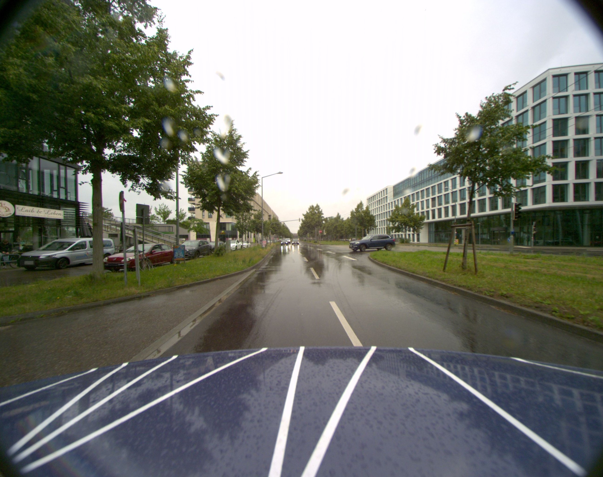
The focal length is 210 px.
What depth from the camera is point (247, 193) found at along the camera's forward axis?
1647 centimetres

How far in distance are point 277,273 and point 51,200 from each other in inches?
812

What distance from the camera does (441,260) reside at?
14089mm

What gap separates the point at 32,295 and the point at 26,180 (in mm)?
16464

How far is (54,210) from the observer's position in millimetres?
16456

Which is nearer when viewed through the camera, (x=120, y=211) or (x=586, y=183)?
(x=120, y=211)

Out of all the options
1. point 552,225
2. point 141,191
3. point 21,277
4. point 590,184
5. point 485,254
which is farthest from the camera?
point 552,225

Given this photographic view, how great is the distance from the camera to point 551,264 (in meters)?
11.7

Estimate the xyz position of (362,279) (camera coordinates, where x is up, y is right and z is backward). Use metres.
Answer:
(-1.55, 2.42, -8.52)

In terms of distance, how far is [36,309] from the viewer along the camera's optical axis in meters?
5.02

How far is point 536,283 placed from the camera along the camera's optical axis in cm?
691

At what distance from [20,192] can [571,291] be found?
96.8 feet

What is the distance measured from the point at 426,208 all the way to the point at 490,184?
68194 millimetres

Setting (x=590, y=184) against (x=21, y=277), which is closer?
(x=21, y=277)

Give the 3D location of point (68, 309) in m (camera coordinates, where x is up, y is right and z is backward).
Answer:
(-1.63, -5.63, -5.08)

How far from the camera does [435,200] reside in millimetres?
61574

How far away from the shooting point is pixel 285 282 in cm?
779

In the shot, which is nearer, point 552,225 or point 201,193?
point 201,193

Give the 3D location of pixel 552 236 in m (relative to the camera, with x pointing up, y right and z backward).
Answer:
(0.67, 44.20, -37.44)

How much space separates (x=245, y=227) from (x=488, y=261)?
22.8m

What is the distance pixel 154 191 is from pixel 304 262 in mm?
9504

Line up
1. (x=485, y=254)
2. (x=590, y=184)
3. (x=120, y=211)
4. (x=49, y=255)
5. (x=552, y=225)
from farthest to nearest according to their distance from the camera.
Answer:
(x=552, y=225) → (x=590, y=184) → (x=485, y=254) → (x=49, y=255) → (x=120, y=211)

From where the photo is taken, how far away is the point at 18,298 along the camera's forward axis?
20.6ft
